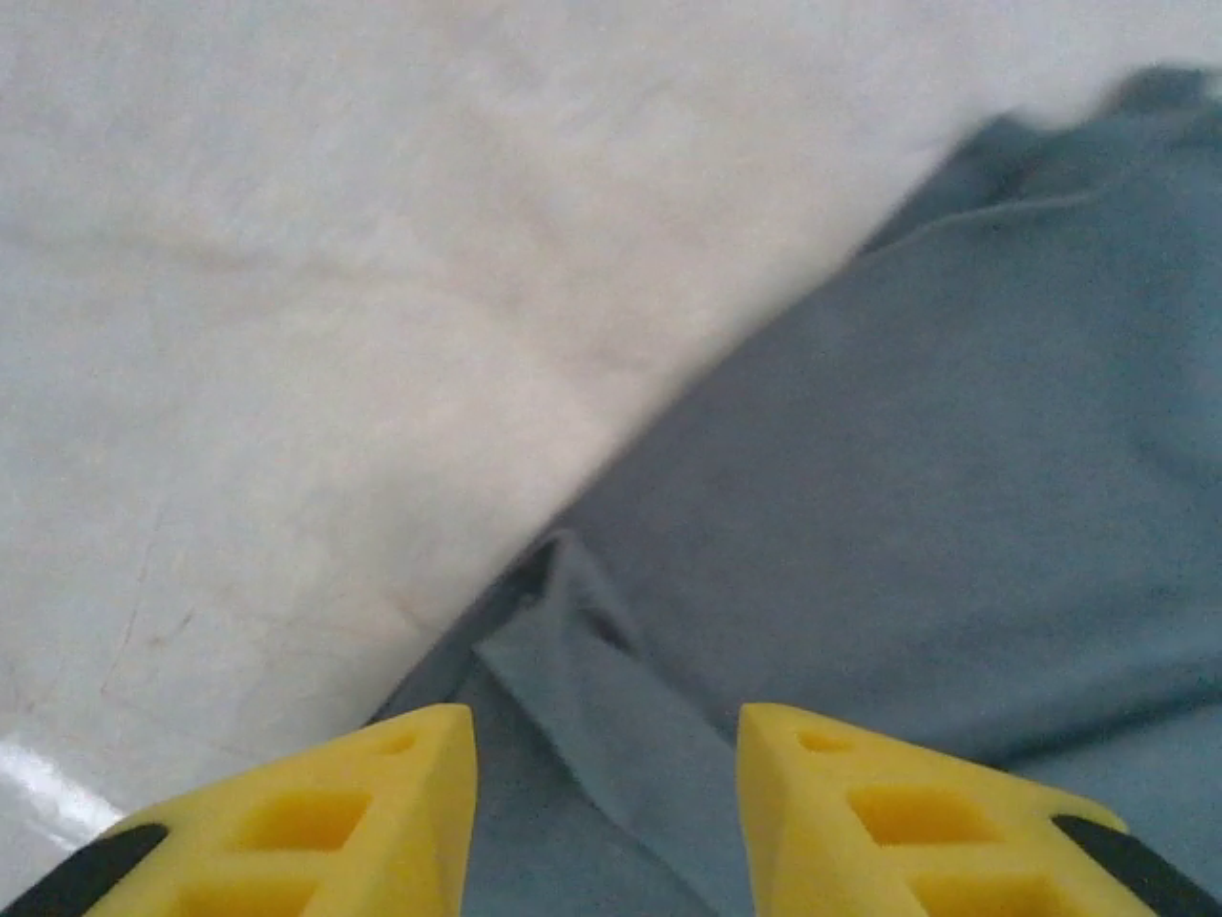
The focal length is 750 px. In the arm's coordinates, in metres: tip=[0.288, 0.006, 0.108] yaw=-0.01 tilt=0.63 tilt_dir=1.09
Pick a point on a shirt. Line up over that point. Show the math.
Shirt: at (631, 726)
Where the gripper would land: (488, 646)
Offset right in the image: about 0.036 m
Offset up in the image: about -0.024 m
Image right, in the arm's axes = (cos(yaw), sin(yaw)) = (cos(-0.01), sin(-0.01)) = (1.000, -0.010)
Image up, in the arm's axes = (-sin(yaw), cos(yaw)) = (0.010, 1.000)
Move = offset right * image right + offset up * image up = 0.036 * (1.000, -0.010) + (-0.024) * (0.010, 1.000) = (0.036, -0.024) m
New position = tip + move = (0.288, 0.006) + (0.036, -0.024) = (0.324, -0.018) m
Distance to move = sqrt(0.036^2 + (-0.024)^2) = 0.043 m
Already lined up (within 0.02 m)? 0.043 >= 0.02, so no
